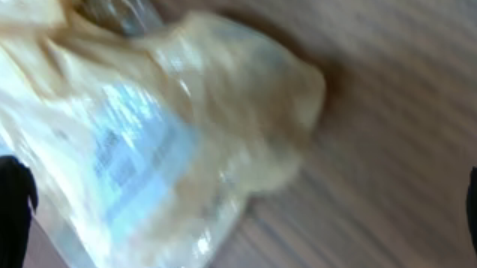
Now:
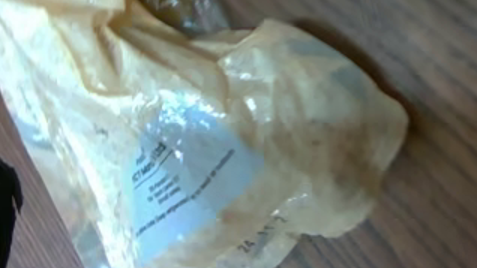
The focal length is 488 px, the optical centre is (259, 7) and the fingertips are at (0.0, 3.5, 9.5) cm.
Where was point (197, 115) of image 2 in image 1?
[139, 104]
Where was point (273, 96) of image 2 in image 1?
[204, 78]
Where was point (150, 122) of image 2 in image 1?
[100, 117]
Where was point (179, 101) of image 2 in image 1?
[121, 94]
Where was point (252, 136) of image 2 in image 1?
[189, 115]
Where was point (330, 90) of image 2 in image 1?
[253, 66]
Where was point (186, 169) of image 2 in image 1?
[137, 153]
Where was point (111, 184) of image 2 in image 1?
[78, 181]
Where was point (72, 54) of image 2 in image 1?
[22, 69]
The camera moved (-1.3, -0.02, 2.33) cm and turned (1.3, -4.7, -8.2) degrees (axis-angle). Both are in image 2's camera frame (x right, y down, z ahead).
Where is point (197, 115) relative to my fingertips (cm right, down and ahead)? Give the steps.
In image 1: (139, 104)
Lens distortion: small
Corrected for the turn = (139, 104) rotated by (-1.3, 4.7, 8.2) degrees = (167, 99)
Disparity in x = 167 - 197 = -30 px
Pixels from centre = 167 - 259 = -92 px
Depth = (focal length * move right - pixels from centre * move ahead) / disparity = (488 * (-1.3) - (-92) * 2.33) / (-30) = (-634.4 - (-214.36)) / (-30) = -420.04 / (-30) = 14.0 cm
Right of the camera = (x - centre x) * depth / focal length = (197 - 259) * 14.0 / 488 = -1.8 cm
Down from the camera = (y - centre y) * depth / focal length = (115 - 7) * 14.0 / 488 = 3.1 cm
Offset = (right, down, depth) - fingertips = (-1.8, 3.1, 14.0) - (0.0, 3.5, 9.5) = (-1.8, -0.4, 4.5) cm
Between the fingers? no
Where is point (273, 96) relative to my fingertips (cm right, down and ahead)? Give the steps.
In image 1: (204, 78)
Lens distortion: small
Corrected for the turn = (204, 78) rotated by (-1.3, 4.7, 8.2) degrees = (234, 83)
Disparity in x = 234 - 273 = -39 px
Pixels from centre = 234 - 259 = -25 px
Depth = (focal length * move right - pixels from centre * move ahead) / disparity = (488 * (-1.3) - (-25) * 2.33) / (-39) = (-634.4 - (-58.25)) / (-39) = -576.15 / (-39) = 14.8 cm
Right of the camera = (x - centre x) * depth / focal length = (273 - 259) * 14.8 / 488 = 0.4 cm
Down from the camera = (y - centre y) * depth / focal length = (96 - 7) * 14.8 / 488 = 2.7 cm
Offset = (right, down, depth) - fingertips = (0.4, 2.7, 14.8) - (0.0, 3.5, 9.5) = (0.4, -0.8, 5.3) cm
Between the fingers? no
